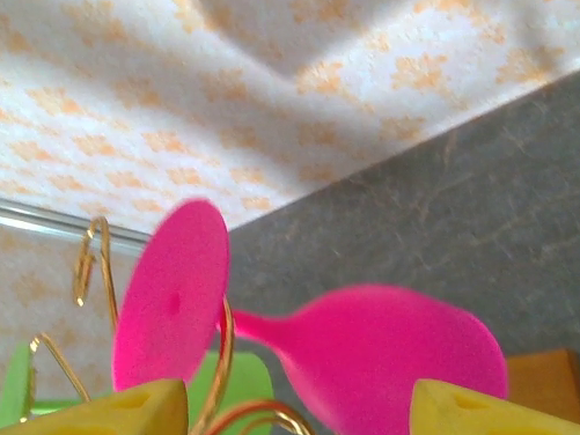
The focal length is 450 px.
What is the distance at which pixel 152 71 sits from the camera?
439 millimetres

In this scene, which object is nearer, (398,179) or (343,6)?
(343,6)

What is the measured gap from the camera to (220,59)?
41.9cm

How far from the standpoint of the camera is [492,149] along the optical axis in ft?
1.465

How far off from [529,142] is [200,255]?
1.240 ft

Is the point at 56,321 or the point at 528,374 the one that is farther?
the point at 56,321

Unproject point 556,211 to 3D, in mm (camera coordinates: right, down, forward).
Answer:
(229, -5, 382)

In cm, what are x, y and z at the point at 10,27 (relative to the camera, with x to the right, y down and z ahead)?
(-23.8, -16.3, 39.3)

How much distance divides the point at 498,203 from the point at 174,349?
1.226 ft

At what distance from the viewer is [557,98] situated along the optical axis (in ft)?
1.335

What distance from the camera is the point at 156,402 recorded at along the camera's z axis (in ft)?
0.256

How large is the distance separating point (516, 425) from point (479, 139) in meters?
0.438

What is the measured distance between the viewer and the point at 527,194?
0.406m

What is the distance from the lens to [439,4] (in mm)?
347

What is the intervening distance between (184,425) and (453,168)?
0.444 meters

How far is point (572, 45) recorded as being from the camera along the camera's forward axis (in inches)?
14.84

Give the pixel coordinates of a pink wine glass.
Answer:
(387, 362)
